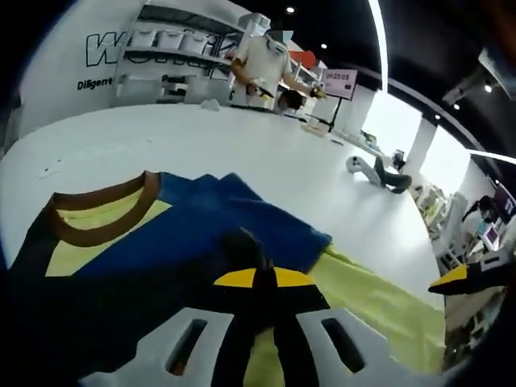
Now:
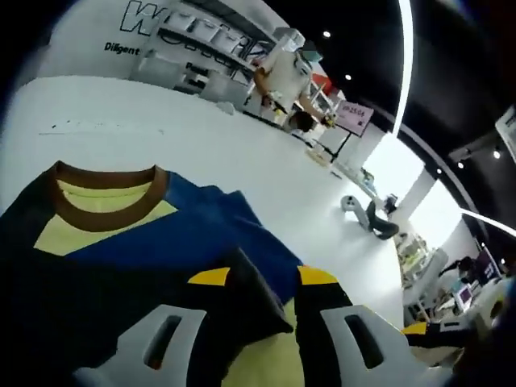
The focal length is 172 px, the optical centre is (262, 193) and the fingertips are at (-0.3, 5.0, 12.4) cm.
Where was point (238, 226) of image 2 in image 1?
[237, 207]
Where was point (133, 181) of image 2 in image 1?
[126, 191]
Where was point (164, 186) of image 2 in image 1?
[156, 188]
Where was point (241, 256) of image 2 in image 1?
[246, 235]
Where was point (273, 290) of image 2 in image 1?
[287, 265]
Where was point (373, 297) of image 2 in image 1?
[400, 254]
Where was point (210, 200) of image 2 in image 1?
[203, 188]
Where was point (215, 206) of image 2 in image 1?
[210, 193]
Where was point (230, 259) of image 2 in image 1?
[235, 240]
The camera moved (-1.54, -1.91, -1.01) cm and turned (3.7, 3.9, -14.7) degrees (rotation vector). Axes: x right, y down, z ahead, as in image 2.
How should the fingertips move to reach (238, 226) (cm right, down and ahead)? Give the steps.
Match in image 1: (237, 207)
Lens distortion: small
Without the rotation = (237, 207) rotated by (-3.7, -3.9, 14.7) degrees = (221, 210)
Disparity in x = 221 - 238 = -17 px
Pixels from centre = 221 - 262 = -41 px
Depth = (focal length * move right - pixels from centre * move ahead) / disparity = (172 * (-1.54) - (-41) * (-1.01)) / (-17) = (-264.88 - 41.41) / (-17) = -306.29 / (-17) = 18.0 cm
Right of the camera ~ -2.6 cm
Down from the camera ~ 3.6 cm
From the fingertips = (right, down, depth) - fingertips = (-2.6, 3.6, 18.0) - (-0.3, 5.0, 12.4) = (-2.3, -1.4, 5.6) cm
Between the fingers? no
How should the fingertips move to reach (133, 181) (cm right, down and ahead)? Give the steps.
Match in image 1: (126, 191)
Lens distortion: too large to triangulate
Depth by eye ~ 14.2 cm
Right of the camera ~ -13.5 cm
Down from the camera ~ -1.2 cm
From the fingertips = (right, down, depth) - fingertips = (-13.5, -1.2, 14.2) - (-0.3, 5.0, 12.4) = (-13.2, -6.2, 1.8) cm
Between the fingers? no
